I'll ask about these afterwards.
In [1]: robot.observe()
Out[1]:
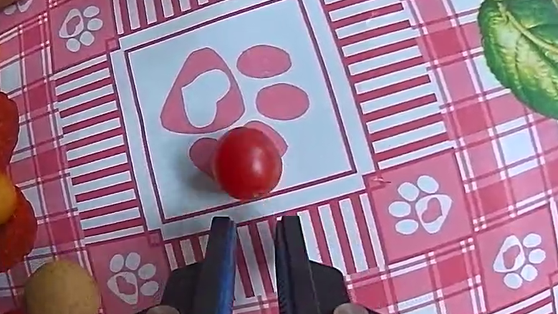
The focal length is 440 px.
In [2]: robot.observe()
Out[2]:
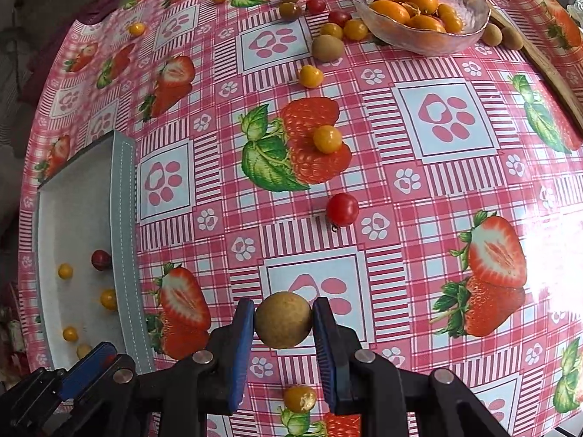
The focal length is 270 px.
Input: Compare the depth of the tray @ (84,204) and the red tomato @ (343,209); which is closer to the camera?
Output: red tomato
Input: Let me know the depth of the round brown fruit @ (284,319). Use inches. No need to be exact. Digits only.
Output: 4
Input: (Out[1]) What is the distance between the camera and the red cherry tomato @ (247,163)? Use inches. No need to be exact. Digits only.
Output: 5
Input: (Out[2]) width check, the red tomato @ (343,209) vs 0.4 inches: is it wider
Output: yes
